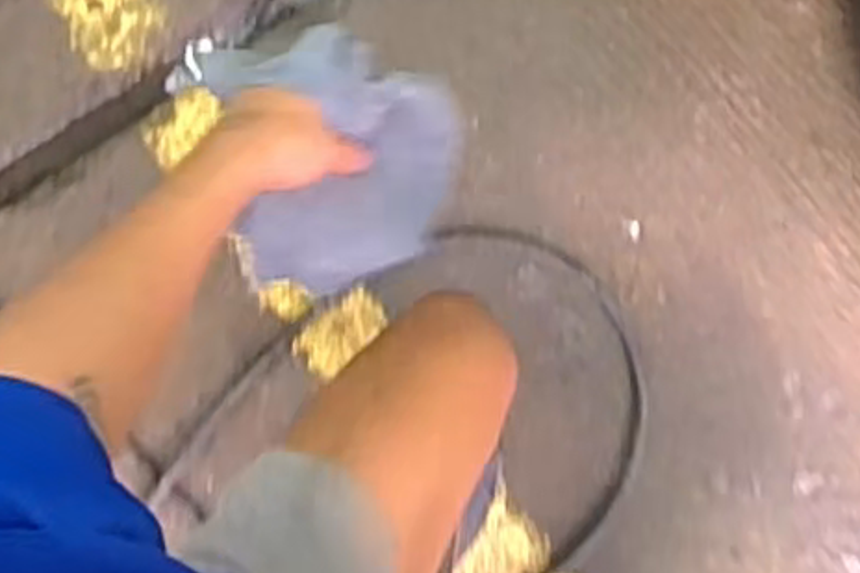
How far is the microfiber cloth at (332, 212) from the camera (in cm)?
72.5
